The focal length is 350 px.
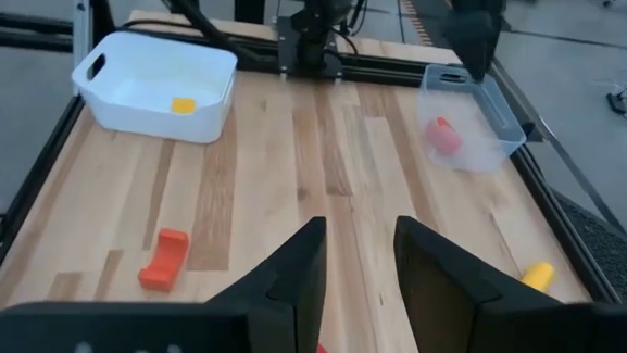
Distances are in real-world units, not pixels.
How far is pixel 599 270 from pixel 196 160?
601 millimetres

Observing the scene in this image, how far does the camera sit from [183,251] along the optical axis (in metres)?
0.408

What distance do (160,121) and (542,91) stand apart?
3099 millimetres

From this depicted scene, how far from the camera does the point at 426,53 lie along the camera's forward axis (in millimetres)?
833

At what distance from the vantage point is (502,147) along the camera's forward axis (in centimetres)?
54.8

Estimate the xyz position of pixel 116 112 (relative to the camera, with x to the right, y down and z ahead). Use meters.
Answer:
(-0.269, -0.088, 0.489)

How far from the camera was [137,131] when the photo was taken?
51.9 cm

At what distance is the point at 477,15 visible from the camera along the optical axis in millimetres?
417

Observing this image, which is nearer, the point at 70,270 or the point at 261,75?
the point at 70,270

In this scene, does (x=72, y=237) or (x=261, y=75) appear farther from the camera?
(x=261, y=75)

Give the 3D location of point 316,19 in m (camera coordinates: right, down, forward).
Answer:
(0.006, -0.274, 0.606)

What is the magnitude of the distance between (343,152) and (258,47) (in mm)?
308

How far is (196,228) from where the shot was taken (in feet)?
1.455

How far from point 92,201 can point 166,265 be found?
0.143 meters

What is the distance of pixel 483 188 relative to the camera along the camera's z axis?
1.881ft

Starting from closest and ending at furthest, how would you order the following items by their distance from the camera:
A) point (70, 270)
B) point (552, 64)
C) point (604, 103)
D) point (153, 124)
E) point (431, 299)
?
point (431, 299) < point (70, 270) < point (153, 124) < point (604, 103) < point (552, 64)

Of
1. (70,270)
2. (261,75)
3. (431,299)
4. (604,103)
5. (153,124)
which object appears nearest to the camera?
(431,299)

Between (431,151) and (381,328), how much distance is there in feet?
1.034

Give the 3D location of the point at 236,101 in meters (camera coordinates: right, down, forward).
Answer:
(-0.133, -0.130, 0.612)

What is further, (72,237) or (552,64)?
(552,64)

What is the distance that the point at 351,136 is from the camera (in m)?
0.602

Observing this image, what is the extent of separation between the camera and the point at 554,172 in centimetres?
210.0

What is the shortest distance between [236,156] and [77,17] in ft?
1.077
